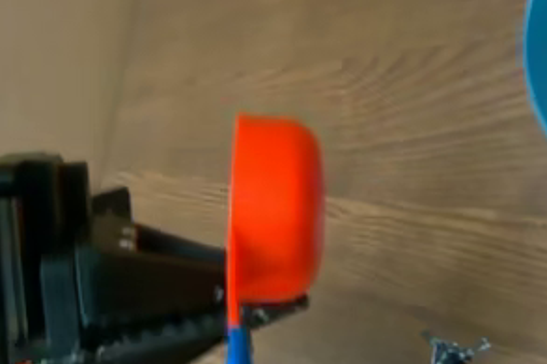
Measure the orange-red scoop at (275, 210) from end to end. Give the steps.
Physical size ≈ 5.8 cm
Edges: (272, 301), (280, 118)
Size in pixels = √((280 - 272)² + (301 - 118)²) = 183 px
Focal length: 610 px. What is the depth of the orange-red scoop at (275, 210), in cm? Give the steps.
Distance = focal length · physical size / size in pixels = 610 · 5.8 / 183 = 19.3 cm
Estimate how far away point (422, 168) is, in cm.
44.4
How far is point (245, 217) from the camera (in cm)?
18.1
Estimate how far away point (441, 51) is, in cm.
45.2
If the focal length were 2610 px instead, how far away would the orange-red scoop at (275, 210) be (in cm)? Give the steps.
Distance = focal length · physical size / size in pixels = 2610 · 5.8 / 183 = 82.7 cm
